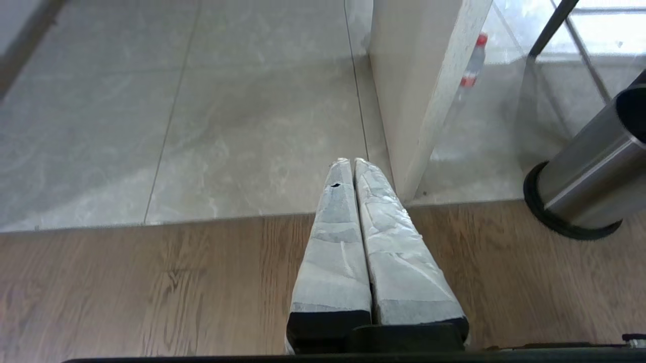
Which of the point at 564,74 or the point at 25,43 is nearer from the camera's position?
the point at 564,74

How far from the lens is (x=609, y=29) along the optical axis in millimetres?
1206

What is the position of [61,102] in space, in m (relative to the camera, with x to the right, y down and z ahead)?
(-0.872, -0.288, 1.090)

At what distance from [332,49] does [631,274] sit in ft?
3.519

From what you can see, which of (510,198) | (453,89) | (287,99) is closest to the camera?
(453,89)

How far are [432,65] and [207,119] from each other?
742mm

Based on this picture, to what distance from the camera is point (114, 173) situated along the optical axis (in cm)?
93.1

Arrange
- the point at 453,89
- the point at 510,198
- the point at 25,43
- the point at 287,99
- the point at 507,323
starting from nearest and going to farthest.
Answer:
the point at 453,89 < the point at 507,323 < the point at 510,198 < the point at 287,99 < the point at 25,43

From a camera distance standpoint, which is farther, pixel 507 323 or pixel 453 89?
pixel 507 323

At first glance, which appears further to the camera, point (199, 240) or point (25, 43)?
point (25, 43)

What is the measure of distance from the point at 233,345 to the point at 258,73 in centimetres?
85.7

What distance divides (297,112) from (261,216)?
14.68 inches

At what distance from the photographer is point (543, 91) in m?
1.050

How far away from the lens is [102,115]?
3.451 feet

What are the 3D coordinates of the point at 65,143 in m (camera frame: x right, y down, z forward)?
(-0.785, -0.137, 0.995)

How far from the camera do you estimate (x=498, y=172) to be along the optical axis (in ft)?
2.947

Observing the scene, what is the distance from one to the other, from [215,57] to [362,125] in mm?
615

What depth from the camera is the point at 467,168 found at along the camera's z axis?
2.983ft

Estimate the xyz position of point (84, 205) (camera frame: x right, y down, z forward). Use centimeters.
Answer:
(-64.1, 4.8, 87.8)

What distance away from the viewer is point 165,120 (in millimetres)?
1032

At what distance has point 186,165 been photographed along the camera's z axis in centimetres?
94.0

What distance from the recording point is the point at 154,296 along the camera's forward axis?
0.748m

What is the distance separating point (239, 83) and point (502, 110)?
85.8cm
